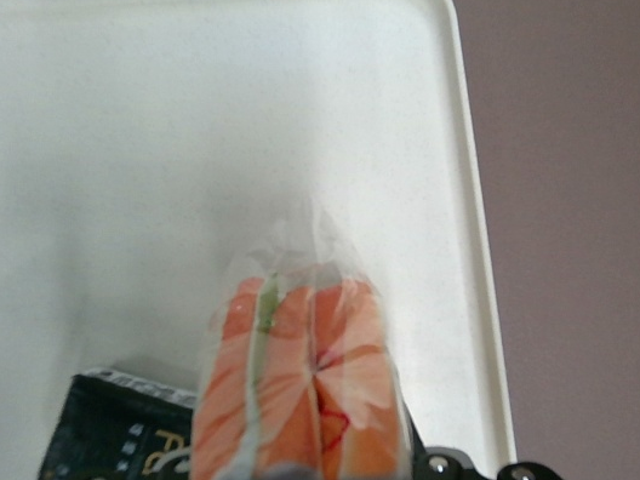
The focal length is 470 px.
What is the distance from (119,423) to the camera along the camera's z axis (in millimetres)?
172

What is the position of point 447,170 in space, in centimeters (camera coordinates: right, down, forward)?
(5.8, -3.2, 21.1)

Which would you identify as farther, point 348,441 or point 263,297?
point 263,297

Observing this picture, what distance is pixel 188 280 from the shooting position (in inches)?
8.03

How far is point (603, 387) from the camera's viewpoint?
8.31 inches

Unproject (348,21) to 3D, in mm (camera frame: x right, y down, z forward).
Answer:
(13, -100, 215)

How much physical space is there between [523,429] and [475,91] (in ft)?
0.527

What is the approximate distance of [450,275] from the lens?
0.682ft

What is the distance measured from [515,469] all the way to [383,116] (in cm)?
15.7

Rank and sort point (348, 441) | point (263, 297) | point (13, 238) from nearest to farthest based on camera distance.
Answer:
point (348, 441) < point (263, 297) < point (13, 238)

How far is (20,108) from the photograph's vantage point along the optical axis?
0.207 m

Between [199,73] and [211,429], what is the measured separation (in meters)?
0.167

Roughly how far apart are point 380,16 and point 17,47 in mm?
157

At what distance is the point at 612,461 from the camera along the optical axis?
0.685 ft

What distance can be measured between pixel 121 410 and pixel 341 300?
108 millimetres

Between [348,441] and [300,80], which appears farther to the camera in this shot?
[300,80]

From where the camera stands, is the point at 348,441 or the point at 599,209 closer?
the point at 348,441

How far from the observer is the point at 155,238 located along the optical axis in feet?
0.672

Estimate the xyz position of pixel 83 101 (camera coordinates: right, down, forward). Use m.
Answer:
(-0.101, -0.059, 0.208)

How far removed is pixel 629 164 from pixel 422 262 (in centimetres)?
11.7

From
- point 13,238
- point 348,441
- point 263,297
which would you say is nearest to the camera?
point 348,441

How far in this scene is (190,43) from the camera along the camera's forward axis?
212mm

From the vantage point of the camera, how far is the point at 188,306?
7.99 inches
